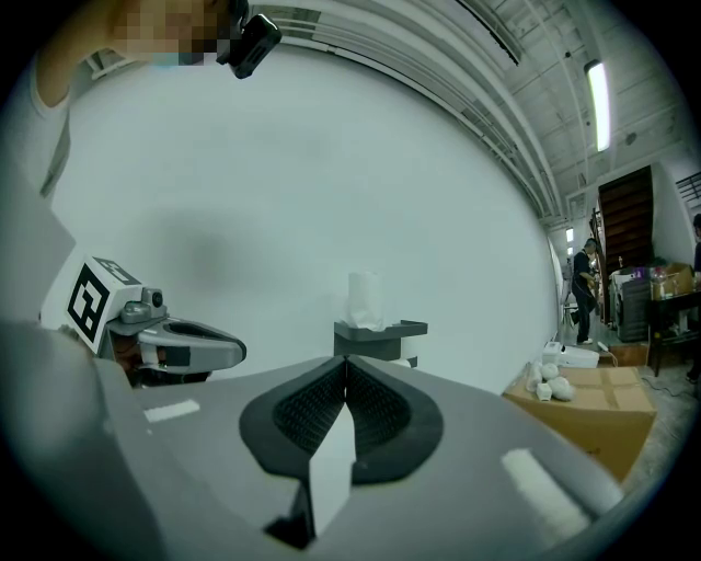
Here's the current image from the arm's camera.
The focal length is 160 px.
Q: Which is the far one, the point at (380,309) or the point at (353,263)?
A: The point at (353,263).
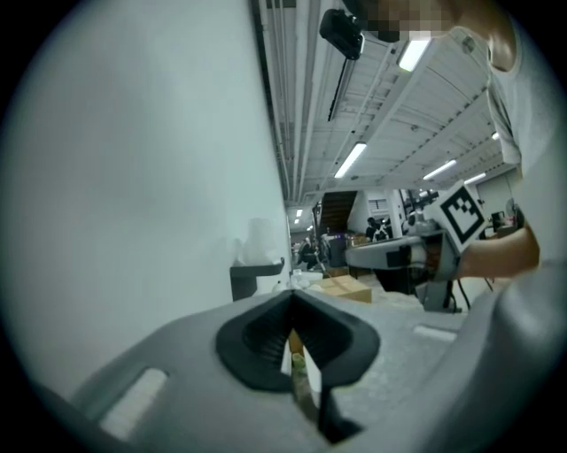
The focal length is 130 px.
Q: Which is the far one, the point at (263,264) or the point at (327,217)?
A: The point at (327,217).
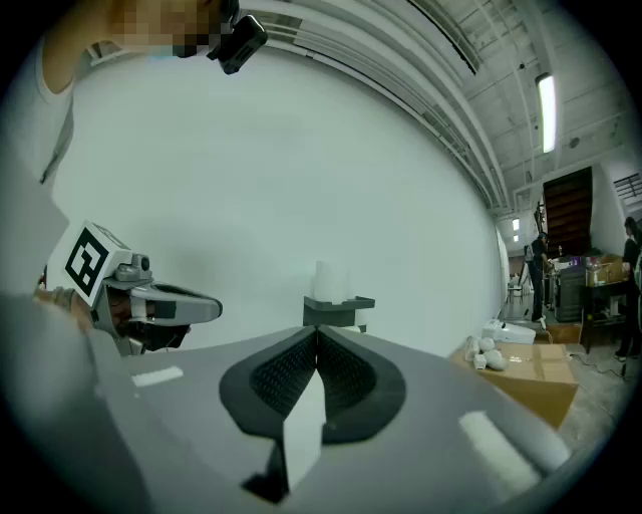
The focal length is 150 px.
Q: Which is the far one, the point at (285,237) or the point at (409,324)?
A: The point at (409,324).
